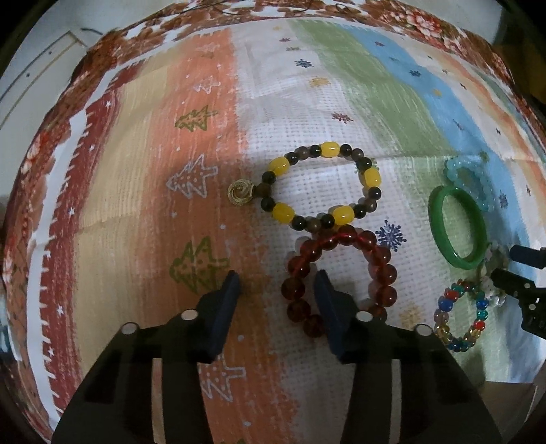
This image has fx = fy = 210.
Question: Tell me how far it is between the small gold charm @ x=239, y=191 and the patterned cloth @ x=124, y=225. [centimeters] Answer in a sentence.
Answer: The estimated distance from the patterned cloth @ x=124, y=225 to the small gold charm @ x=239, y=191 is 10.1 centimeters.

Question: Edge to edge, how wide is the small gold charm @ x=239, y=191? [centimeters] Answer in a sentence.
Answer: The small gold charm @ x=239, y=191 is roughly 1.8 centimeters across.

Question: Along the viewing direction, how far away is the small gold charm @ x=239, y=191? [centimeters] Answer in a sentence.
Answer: Judging by eye, the small gold charm @ x=239, y=191 is 14.4 centimeters from the camera.

